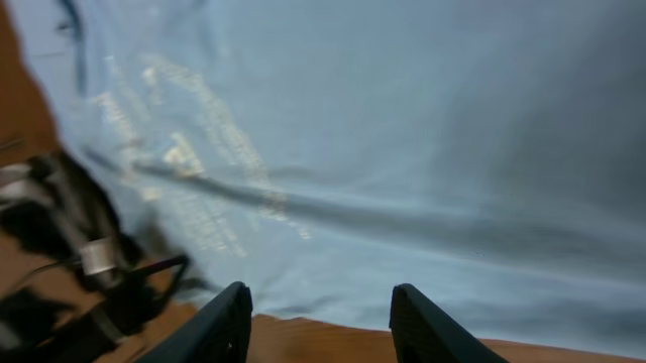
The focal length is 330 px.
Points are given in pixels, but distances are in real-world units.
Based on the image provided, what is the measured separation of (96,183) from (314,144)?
0.55m

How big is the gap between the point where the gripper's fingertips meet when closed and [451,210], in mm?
116

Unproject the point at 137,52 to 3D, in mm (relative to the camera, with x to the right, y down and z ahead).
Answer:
(-169, -118, 300)

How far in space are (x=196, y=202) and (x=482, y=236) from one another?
304mm

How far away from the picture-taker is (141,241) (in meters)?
0.60

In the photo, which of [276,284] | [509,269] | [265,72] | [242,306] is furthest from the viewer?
[276,284]

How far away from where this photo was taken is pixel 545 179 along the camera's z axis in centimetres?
14.6

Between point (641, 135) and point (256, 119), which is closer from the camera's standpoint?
point (641, 135)

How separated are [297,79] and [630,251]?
18.6cm

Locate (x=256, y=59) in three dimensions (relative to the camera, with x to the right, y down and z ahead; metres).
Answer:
(-0.042, -0.080, 0.216)

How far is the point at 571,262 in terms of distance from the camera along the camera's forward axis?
15.6cm

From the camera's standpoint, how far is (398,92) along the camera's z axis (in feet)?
0.55

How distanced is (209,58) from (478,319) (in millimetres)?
260

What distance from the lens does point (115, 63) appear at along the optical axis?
335 millimetres

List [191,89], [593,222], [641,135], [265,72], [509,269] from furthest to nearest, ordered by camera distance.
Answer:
1. [191,89]
2. [265,72]
3. [509,269]
4. [593,222]
5. [641,135]

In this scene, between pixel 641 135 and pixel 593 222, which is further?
pixel 593 222

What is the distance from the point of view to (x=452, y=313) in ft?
0.72

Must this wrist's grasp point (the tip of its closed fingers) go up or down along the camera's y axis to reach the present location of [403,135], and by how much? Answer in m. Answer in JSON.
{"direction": "up", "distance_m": 0.059}

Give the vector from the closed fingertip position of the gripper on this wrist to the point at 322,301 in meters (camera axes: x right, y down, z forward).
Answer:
(0.002, 0.082, 0.218)

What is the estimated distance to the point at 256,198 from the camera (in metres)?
0.29

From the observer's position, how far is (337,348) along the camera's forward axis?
1.111ft

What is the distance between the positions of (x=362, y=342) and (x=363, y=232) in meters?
0.14

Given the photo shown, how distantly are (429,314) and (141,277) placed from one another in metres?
0.46

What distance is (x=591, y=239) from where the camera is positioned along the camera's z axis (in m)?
0.15

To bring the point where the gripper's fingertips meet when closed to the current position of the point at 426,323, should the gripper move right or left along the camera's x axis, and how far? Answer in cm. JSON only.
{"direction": "right", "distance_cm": 2.2}

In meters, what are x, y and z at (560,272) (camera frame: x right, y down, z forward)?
(0.120, 0.046, 0.162)

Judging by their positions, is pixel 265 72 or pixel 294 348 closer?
pixel 265 72
